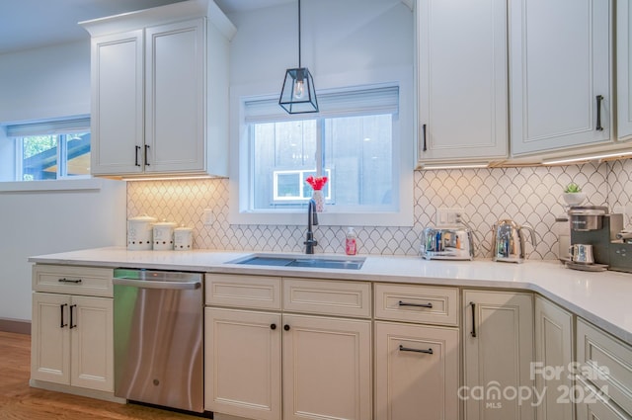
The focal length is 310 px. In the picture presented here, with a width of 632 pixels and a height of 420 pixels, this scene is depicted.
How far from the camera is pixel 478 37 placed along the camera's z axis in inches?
67.6

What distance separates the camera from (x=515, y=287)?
1384 mm

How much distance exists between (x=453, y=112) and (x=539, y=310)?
1.09 metres

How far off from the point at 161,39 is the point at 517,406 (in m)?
3.04

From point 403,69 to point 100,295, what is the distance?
2.47m

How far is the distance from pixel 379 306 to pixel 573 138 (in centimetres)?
118

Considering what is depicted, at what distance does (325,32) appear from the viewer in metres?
2.28

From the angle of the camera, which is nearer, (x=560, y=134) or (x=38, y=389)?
(x=560, y=134)

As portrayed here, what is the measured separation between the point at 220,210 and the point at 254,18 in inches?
60.2

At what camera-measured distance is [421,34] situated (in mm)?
1795

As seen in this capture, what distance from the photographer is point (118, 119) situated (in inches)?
91.5

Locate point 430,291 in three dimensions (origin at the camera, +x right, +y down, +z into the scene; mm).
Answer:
(545, 387, 1483)

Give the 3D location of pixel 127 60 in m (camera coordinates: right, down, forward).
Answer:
(-1.39, -1.10, 2.30)

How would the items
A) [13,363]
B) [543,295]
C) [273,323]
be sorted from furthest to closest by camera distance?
[13,363]
[273,323]
[543,295]

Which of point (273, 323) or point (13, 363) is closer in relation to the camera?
point (273, 323)

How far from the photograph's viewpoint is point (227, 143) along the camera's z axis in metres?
2.45

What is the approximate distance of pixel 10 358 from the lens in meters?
2.54

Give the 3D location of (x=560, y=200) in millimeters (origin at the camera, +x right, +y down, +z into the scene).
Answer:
(1495, -60, 1899)

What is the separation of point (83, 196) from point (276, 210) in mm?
1842

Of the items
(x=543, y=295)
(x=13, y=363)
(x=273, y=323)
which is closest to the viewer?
(x=543, y=295)

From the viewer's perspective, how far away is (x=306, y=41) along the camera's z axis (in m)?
2.31

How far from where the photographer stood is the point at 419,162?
6.02 ft

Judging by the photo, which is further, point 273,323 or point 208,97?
point 208,97
